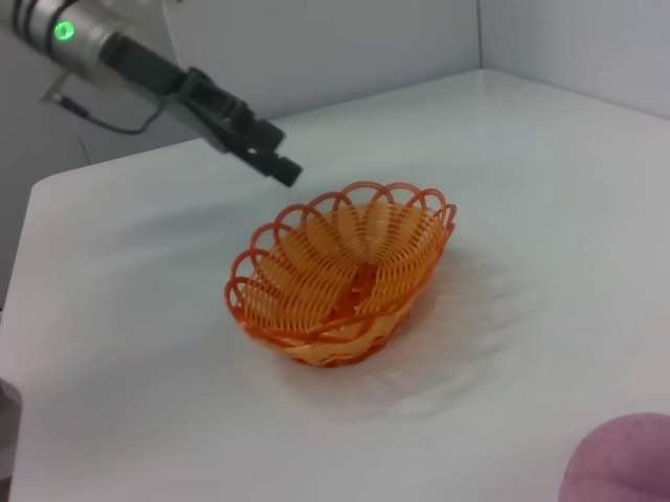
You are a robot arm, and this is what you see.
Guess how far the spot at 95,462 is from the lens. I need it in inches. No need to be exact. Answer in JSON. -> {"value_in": 12}
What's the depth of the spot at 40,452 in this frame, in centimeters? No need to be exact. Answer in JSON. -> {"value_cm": 33}
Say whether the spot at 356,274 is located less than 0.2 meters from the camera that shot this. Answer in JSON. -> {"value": false}
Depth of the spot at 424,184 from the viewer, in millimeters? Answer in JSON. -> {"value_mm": 558}
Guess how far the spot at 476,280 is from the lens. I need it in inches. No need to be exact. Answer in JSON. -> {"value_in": 16}
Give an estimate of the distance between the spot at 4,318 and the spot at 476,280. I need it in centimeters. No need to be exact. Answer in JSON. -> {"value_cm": 34}
